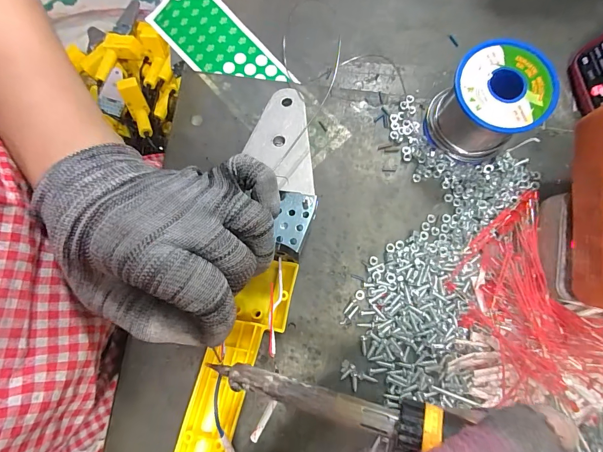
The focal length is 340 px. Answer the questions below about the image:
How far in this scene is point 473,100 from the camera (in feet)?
0.74

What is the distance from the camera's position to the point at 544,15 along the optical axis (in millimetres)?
311

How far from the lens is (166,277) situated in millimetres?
147

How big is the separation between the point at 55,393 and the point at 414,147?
288 mm

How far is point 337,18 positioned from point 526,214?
0.764ft

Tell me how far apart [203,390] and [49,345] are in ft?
0.30

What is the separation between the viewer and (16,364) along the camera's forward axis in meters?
0.17

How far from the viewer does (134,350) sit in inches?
9.98

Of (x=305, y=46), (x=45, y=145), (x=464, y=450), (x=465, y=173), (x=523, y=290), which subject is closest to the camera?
(x=464, y=450)

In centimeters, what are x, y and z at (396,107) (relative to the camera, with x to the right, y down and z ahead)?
(8.1, -10.1, 29.0)

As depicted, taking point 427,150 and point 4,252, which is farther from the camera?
point 427,150

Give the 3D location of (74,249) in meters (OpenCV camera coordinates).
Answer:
(-0.104, 0.011, 0.157)

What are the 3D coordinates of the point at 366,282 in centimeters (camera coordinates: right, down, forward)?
(5.0, 4.4, 26.3)

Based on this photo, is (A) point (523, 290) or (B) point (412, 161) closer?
(A) point (523, 290)

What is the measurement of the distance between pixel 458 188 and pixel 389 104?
9.2 cm

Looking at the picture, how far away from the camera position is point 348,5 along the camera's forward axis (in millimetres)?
313

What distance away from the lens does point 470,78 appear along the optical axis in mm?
227

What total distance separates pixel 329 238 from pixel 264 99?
133 millimetres

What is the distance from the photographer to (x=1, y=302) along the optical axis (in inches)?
6.81

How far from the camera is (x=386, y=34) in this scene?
306 millimetres

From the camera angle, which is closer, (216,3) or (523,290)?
(523,290)

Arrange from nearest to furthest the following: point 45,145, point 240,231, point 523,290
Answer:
1. point 240,231
2. point 45,145
3. point 523,290

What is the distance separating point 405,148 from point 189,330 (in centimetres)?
21.4
